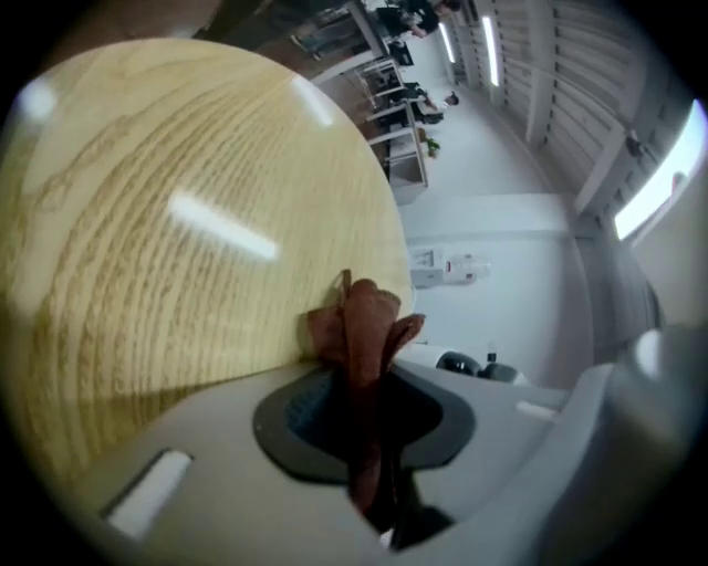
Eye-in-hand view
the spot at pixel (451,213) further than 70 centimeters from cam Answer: yes
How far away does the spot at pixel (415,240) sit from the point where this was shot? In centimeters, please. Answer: ~178.4 centimeters
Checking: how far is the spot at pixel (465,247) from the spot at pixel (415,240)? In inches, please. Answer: ~21.9 inches
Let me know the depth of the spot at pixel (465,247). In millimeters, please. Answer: ~1617 millimeters
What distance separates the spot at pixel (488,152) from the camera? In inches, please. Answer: ~70.7 inches
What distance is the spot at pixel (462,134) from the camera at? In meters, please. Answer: ~2.080 meters
